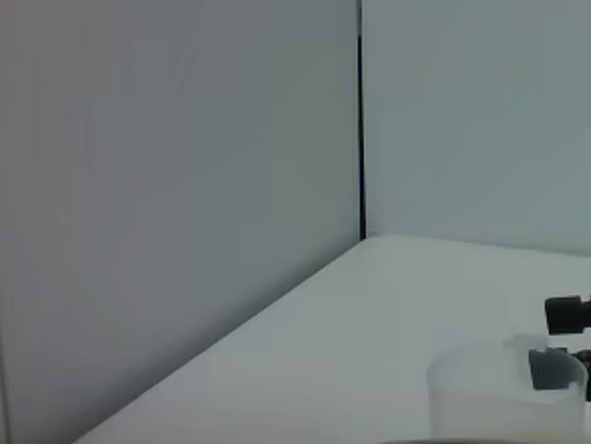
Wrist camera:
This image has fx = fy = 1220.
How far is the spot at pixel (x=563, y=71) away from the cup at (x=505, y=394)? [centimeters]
36.0 cm

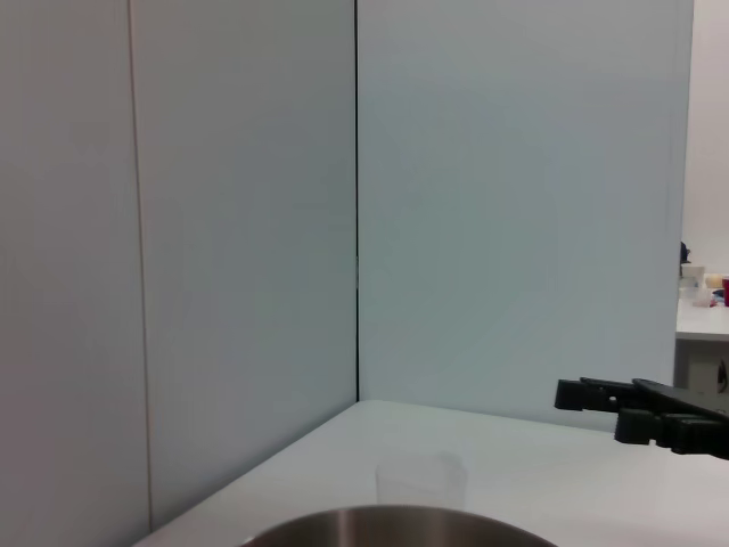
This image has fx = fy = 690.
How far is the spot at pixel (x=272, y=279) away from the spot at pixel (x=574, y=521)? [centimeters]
37.7 cm

